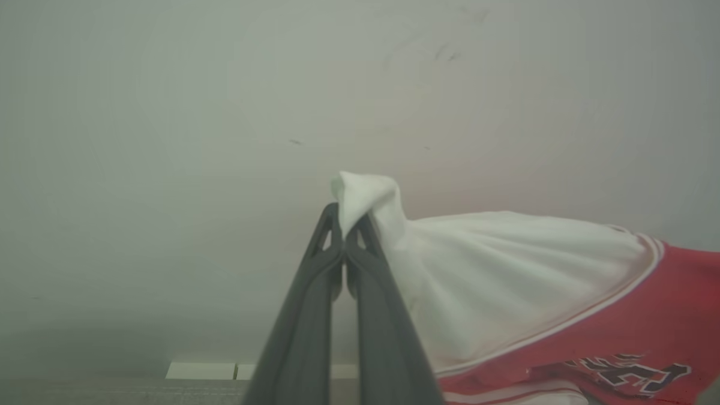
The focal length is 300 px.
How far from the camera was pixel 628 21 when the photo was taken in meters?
0.22

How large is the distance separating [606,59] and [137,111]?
40.7cm

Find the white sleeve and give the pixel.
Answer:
[499,272]

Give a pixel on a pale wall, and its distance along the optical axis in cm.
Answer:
(151,133), 26.1 cm

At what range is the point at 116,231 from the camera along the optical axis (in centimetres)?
30.8

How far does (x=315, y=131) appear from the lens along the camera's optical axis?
10.41 inches

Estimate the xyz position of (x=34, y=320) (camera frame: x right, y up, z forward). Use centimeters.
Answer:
(-43.8, -16.0, 36.9)

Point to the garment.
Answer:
(690,302)

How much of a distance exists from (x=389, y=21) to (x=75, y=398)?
36.6 centimetres

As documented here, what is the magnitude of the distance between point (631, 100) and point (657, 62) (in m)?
0.04

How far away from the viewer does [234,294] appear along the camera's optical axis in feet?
1.20

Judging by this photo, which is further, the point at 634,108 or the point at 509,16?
the point at 634,108

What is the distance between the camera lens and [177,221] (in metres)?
0.30

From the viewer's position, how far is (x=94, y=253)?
323mm

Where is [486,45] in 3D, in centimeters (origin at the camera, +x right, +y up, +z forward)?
(10.1, 12.6, 22.9)

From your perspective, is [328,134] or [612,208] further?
[612,208]

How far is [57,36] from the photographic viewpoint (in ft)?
0.71

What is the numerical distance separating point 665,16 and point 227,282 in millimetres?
495

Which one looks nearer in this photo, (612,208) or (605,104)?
(605,104)

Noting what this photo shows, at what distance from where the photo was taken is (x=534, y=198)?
12.02 inches
